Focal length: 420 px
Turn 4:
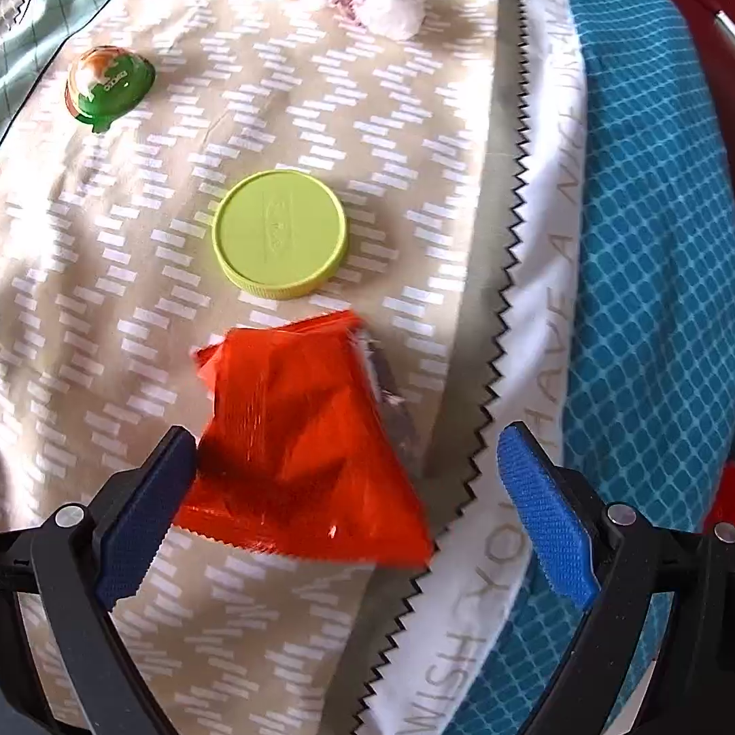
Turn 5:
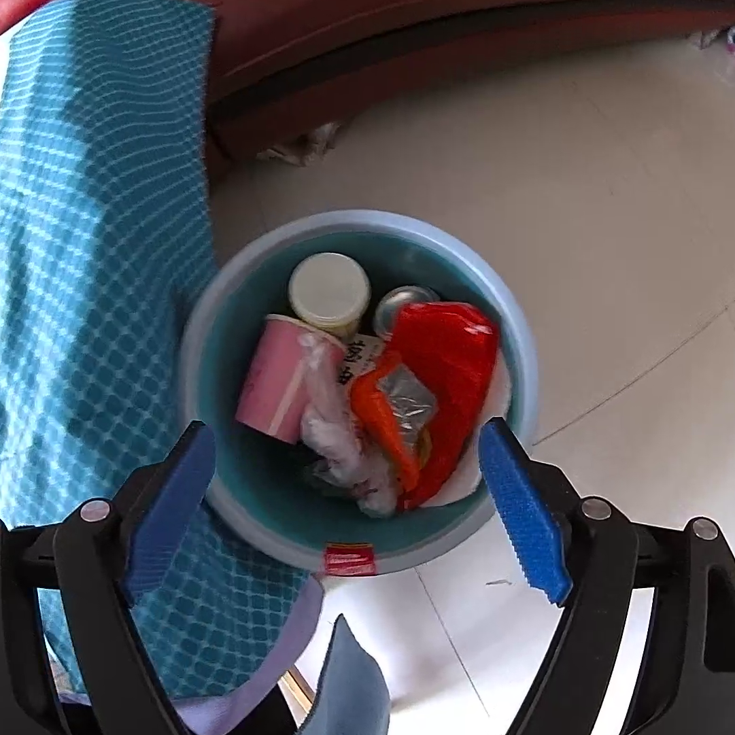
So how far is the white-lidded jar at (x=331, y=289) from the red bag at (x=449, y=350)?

3.6 inches

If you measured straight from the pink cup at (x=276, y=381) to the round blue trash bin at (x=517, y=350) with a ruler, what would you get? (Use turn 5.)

6.6 inches

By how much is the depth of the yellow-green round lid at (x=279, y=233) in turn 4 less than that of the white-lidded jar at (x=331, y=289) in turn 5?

5.0 inches

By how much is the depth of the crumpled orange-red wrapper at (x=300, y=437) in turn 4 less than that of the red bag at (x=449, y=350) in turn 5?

6.7 inches

